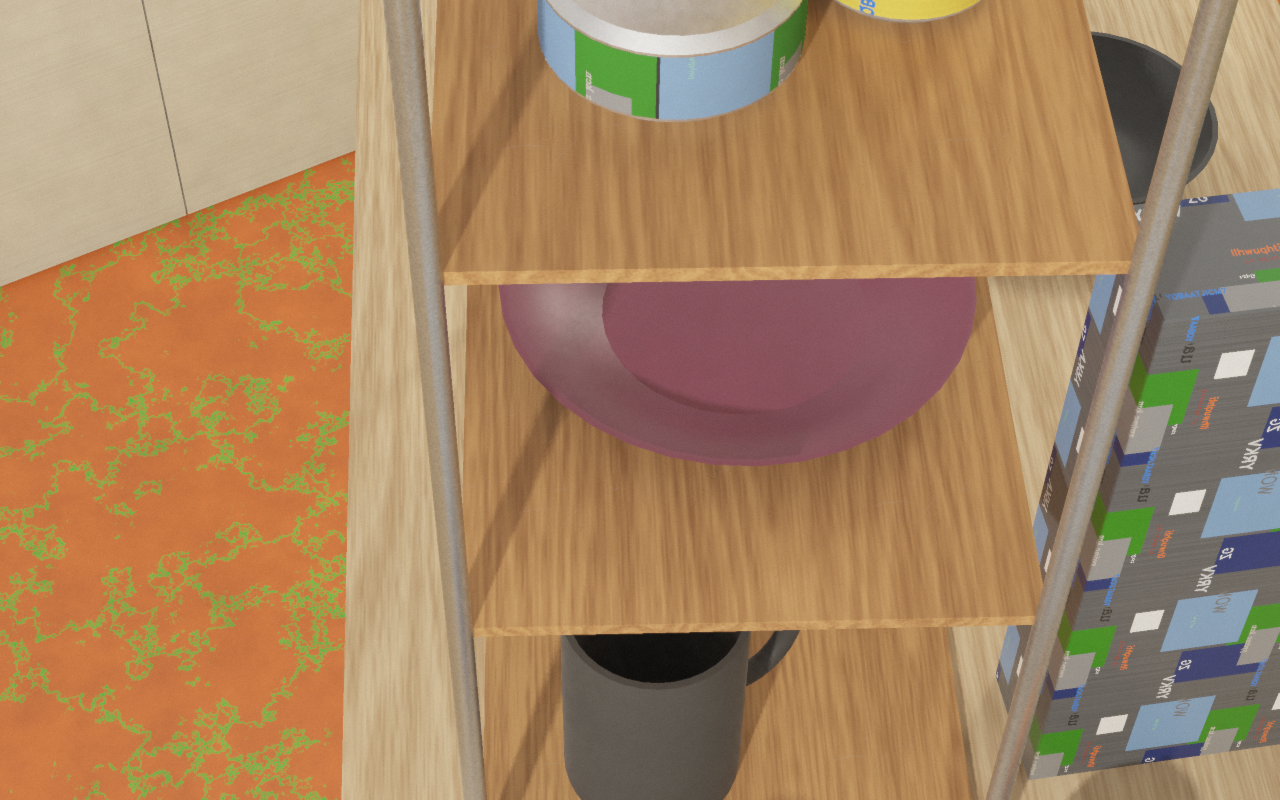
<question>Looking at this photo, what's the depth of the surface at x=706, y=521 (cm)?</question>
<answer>81 centimeters</answer>
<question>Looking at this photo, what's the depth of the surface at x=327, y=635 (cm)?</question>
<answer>194 centimeters</answer>
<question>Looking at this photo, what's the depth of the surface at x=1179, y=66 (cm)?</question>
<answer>121 centimeters</answer>
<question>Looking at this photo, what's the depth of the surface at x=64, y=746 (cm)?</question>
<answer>187 centimeters</answer>
